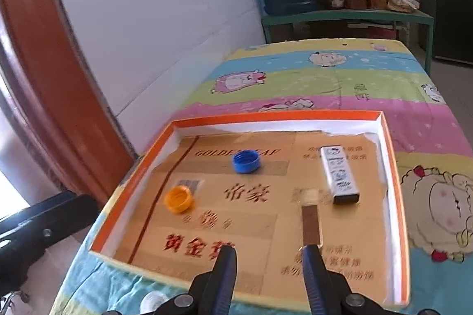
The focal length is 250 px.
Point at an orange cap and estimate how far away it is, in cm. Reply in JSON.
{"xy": [179, 199], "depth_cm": 26.5}
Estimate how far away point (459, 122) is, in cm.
105.2
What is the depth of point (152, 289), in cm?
21.0
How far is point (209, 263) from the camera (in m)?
0.22
